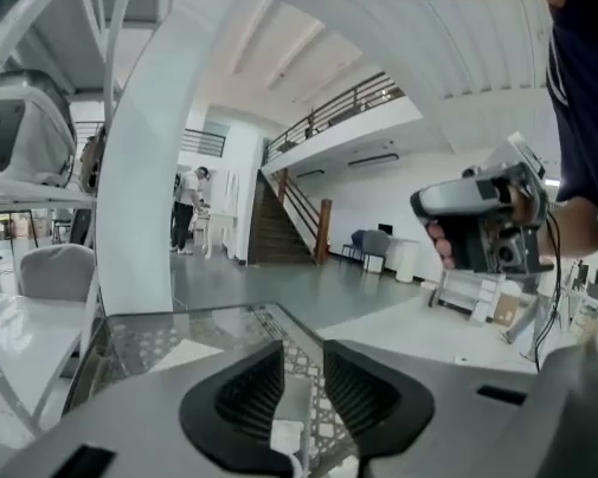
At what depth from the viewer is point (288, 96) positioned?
223.43 inches

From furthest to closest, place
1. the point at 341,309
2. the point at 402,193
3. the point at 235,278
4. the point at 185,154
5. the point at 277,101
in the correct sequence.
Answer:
the point at 277,101
the point at 185,154
the point at 402,193
the point at 235,278
the point at 341,309

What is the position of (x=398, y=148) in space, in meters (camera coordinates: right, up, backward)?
(1.927, 1.822, -3.086)

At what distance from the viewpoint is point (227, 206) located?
3316mm

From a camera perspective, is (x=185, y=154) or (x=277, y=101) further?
(x=277, y=101)

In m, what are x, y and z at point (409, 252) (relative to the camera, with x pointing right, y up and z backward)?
(1.895, -0.206, -2.771)

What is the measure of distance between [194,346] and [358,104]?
13.173 feet

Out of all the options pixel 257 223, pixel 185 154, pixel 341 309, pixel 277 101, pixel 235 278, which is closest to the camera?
pixel 341 309

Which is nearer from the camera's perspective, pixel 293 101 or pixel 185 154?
pixel 185 154

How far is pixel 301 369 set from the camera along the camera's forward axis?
0.351 m

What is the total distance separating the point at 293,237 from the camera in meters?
3.871

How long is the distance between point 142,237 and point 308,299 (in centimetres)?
148.2

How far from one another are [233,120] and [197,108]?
1.257 meters

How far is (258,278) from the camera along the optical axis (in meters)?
2.138

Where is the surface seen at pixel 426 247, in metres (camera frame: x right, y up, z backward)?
(2.281, -0.119, -2.777)

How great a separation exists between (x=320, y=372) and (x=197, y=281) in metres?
1.805

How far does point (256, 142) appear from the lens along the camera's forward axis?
2469 mm

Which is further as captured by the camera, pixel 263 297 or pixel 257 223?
pixel 257 223

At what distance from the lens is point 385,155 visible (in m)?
3.017

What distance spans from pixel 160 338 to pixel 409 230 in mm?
3690

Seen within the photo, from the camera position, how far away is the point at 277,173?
17.414 ft

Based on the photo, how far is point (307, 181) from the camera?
18.673 feet

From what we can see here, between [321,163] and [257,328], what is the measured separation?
4720 mm
